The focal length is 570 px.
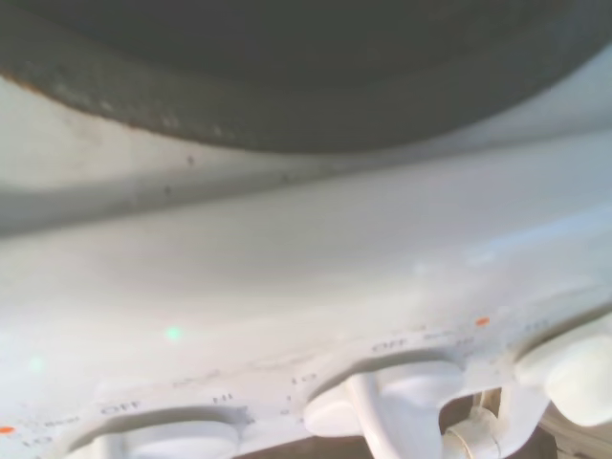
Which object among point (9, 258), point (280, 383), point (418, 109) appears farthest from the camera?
point (280, 383)

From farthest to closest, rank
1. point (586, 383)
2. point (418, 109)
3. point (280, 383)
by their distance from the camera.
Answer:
point (586, 383) > point (280, 383) > point (418, 109)

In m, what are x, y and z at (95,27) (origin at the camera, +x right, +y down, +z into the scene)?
(-0.047, -0.044, 0.123)

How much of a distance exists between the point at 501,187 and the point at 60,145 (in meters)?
0.097

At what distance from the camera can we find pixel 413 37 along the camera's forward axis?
0.137 metres

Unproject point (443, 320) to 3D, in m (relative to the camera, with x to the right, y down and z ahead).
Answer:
(0.033, 0.023, 0.148)

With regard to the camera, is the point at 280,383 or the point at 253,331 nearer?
the point at 253,331

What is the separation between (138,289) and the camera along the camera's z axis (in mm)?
113

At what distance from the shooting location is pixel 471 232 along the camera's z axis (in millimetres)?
128

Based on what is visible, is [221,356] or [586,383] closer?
[221,356]

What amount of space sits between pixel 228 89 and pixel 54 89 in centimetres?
3.6

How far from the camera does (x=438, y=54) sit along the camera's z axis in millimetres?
135

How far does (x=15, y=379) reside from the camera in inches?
4.58

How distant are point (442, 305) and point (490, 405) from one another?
0.158m

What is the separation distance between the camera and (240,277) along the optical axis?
0.386ft

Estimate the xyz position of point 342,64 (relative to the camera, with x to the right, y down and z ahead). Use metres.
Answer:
(0.007, -0.039, 0.133)

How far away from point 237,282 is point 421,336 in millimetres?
59

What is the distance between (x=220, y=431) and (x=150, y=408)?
0.070 feet

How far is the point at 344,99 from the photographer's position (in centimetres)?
12.8

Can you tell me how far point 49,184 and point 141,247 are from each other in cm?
2.8

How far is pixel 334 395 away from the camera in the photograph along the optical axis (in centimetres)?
15.9

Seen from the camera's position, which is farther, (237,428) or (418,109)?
(237,428)

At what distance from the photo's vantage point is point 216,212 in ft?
0.384
